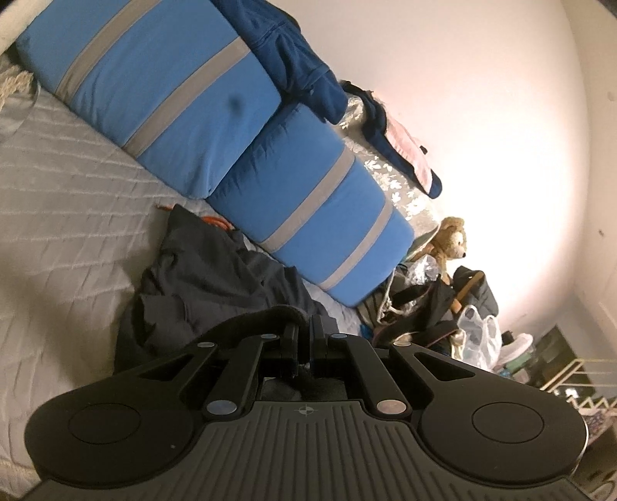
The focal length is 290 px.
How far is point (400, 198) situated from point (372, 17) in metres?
0.592

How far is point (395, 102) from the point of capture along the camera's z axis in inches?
32.05

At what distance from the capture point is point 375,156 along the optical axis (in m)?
0.738

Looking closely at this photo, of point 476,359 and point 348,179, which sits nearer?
point 348,179

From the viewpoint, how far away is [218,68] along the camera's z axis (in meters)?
0.412

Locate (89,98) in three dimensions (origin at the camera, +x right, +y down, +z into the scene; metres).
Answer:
(-0.364, -0.266, 0.318)

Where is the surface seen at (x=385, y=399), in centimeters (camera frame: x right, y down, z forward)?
(1.9, 3.5, 6.1)

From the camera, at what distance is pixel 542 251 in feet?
4.963

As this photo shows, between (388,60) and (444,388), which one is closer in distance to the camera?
(444,388)

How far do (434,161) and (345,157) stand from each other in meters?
0.544

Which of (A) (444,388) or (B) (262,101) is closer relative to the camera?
(A) (444,388)

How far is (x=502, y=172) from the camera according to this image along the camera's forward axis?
1.040 m

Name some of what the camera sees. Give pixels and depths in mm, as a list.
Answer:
- navy cloth (293, 66): 492 mm
- plush bear (449, 241): 1046 mm
- dark garment (204, 278): 368 mm
- quilted bedspread (69, 216): 264 mm

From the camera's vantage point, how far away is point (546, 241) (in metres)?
1.452

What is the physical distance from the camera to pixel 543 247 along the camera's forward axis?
148.7cm

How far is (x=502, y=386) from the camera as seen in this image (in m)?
0.059

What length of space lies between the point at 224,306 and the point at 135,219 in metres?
0.191

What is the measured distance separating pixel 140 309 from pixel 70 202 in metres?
0.181
